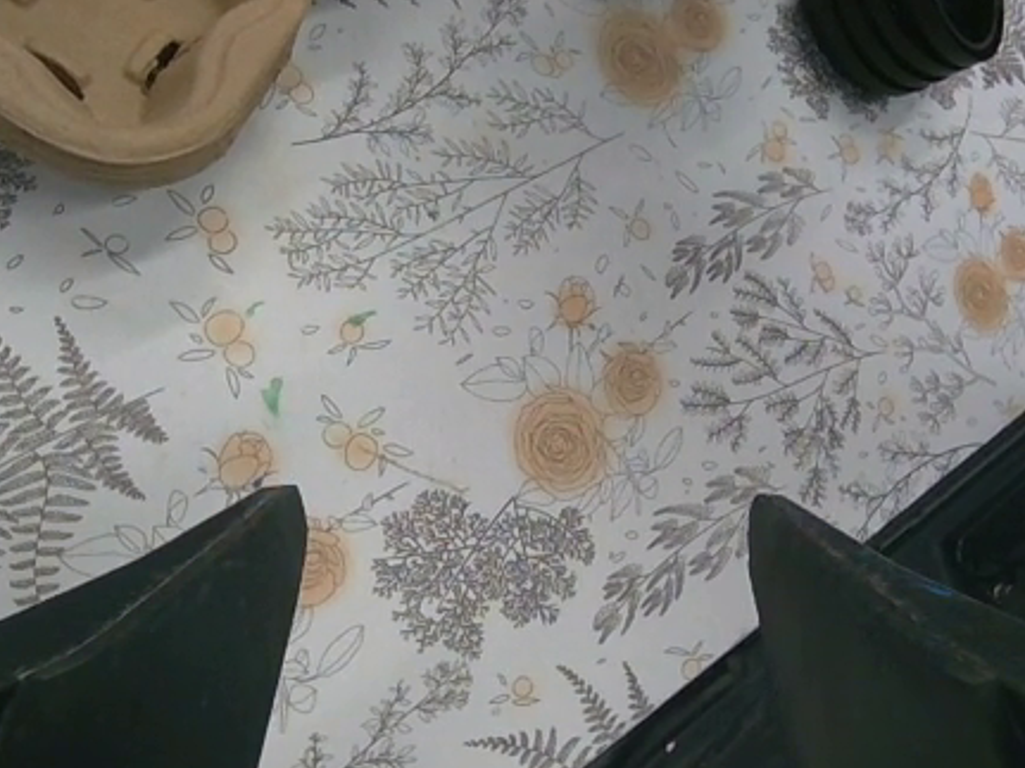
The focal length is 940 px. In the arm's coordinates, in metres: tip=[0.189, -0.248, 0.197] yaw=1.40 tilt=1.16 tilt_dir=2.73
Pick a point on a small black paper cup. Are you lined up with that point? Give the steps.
Small black paper cup: pixel (900, 3)
Spot straight below the gripper: (271, 564)
Gap right in the picture ≈ 0.237 m
Gap up in the picture ≈ 0.241 m
Picture right, in the arm's axes = (cos(yaw), sin(yaw)) = (cos(1.40), sin(1.40)) = (0.170, 0.985)
Picture up, in the arm's axes = (-sin(yaw), cos(yaw)) = (-0.985, 0.170)
Move = gap right * picture right + gap up * picture up = 0.237 * (0.170, 0.985) + 0.241 * (-0.985, 0.170) = (-0.197, 0.274) m
Goal = tip + move = (0.189, -0.248) + (-0.197, 0.274) = (-0.008, 0.026) m
Distance to move = sqrt((-0.197)^2 + 0.274^2) = 0.337 m
Lined up (within 0.02 m)? 0.337 >= 0.02, so no
